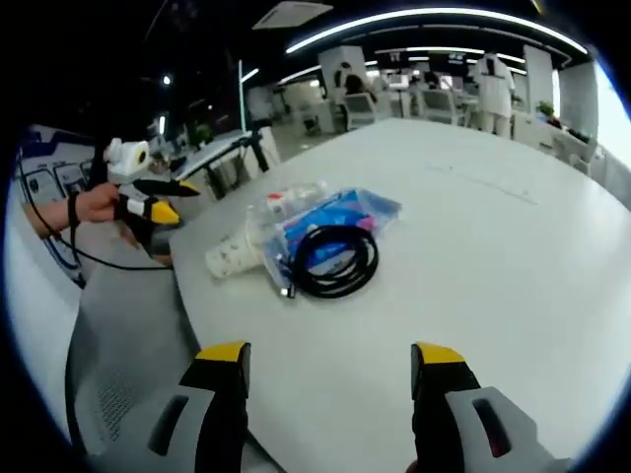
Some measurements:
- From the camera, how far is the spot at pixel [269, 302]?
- 10.0 in
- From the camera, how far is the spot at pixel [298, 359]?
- 7.5 in
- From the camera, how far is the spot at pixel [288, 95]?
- 147.7 in
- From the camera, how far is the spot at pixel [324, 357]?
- 7.4 in
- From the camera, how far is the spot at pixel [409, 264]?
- 9.8 in
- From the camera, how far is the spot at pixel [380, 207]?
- 12.3 in
